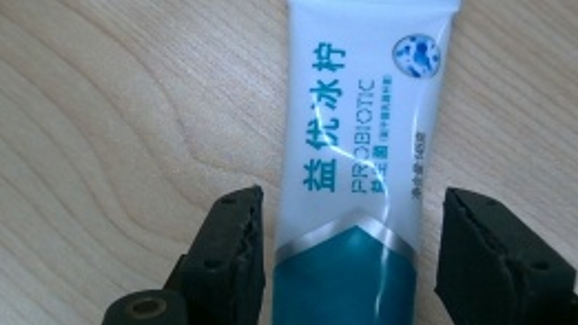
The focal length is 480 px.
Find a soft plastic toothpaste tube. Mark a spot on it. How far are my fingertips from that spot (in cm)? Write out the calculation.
Where the fingertips would meet: at (349, 222), depth ≈ 11.2 cm
Soft plastic toothpaste tube: at (368, 27), depth ≈ 12.1 cm
Ahead = object depth - fingertip depth = 12.1 - 11.2 = 0.9 cm
Right of the fingertips ≈ 0.6 cm
Down from the fingertips ≈ -4.9 cm
Distance = √(ahead² + right² + down²) = √(0.9² + 0.6² + (-4.9)²) = 5.0 cm
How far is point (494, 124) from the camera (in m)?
0.130
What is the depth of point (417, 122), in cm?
11.6
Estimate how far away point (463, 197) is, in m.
0.091
